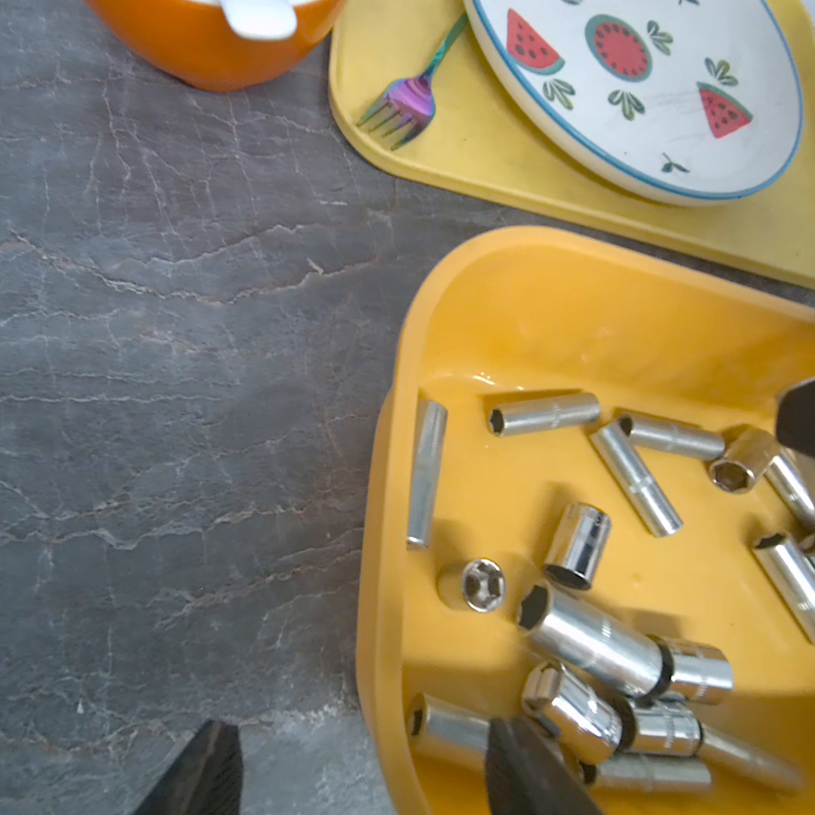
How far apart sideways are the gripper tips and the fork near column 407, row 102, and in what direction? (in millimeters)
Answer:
right: 20mm
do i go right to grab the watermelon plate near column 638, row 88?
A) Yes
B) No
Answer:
A
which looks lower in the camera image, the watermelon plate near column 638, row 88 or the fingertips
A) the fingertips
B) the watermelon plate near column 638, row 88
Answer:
A
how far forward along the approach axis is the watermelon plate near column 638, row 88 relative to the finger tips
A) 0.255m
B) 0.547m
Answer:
A
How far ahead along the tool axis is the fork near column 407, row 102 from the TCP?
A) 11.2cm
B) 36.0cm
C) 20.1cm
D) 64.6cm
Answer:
C
